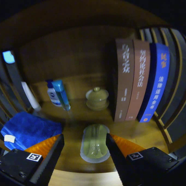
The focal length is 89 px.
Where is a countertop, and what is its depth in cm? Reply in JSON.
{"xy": [143, 135], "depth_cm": 20.3}
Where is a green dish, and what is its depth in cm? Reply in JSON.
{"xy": [94, 143], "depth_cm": 16.6}
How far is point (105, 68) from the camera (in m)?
0.305
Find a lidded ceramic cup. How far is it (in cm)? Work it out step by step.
Position in the image: (97, 99)
Opposite edges: (86, 98), (107, 98)
Span in the image = 107 - 86 = 21 px
True span ≈ 7.2 cm
Depth = focal length · true span / span in the image = 89 · 7.2 / 21 = 30.5 cm
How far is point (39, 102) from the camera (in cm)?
43.9
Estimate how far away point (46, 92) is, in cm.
39.6
